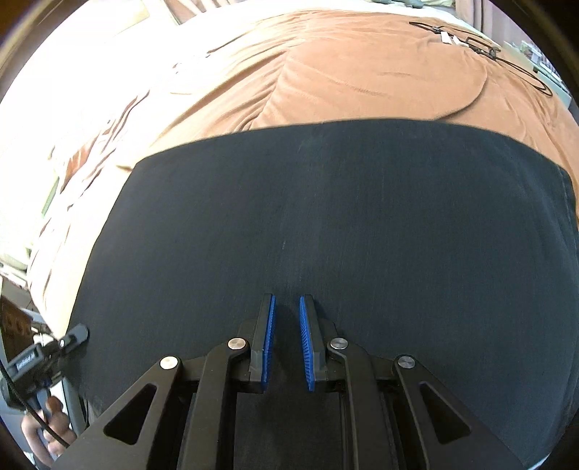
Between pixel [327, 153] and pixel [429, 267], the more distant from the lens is pixel [327, 153].
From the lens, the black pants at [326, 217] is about 0.14 m away.
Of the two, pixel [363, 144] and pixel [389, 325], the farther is pixel [363, 144].
